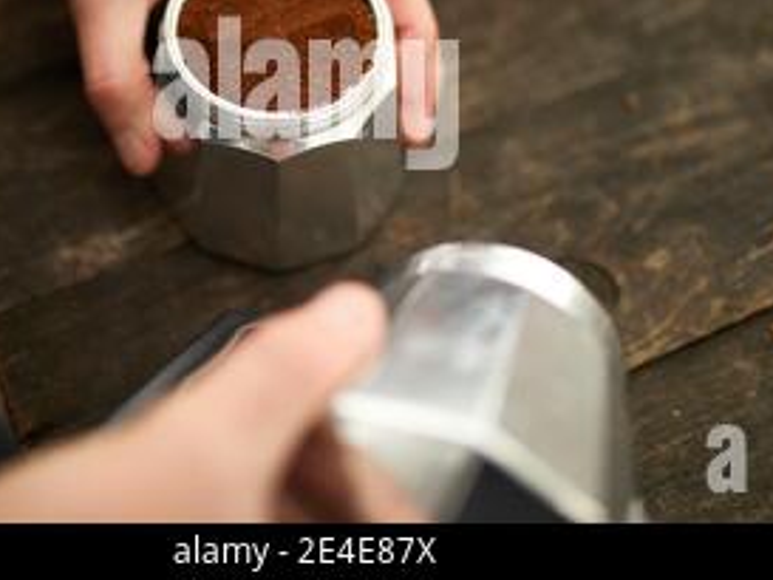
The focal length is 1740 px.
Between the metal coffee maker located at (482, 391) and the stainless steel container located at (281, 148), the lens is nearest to the metal coffee maker.
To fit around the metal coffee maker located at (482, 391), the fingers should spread 7 cm.
